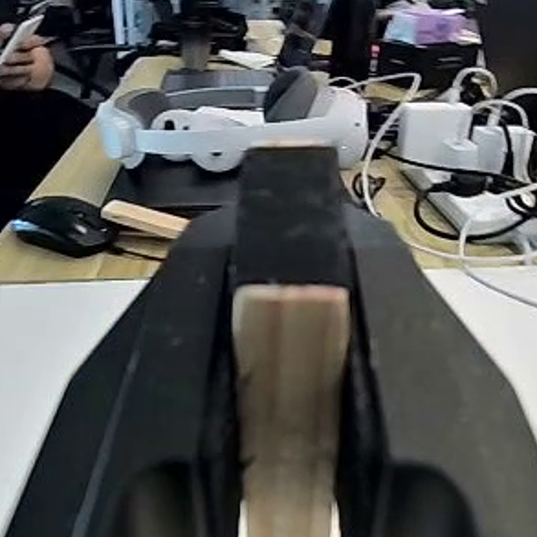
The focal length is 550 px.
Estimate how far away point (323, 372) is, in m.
0.07
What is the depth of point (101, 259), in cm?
49.7
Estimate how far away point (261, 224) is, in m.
0.07
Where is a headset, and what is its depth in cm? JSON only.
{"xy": [142, 123], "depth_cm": 57.9}
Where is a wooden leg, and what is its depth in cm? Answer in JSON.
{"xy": [288, 327], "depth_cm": 6.3}
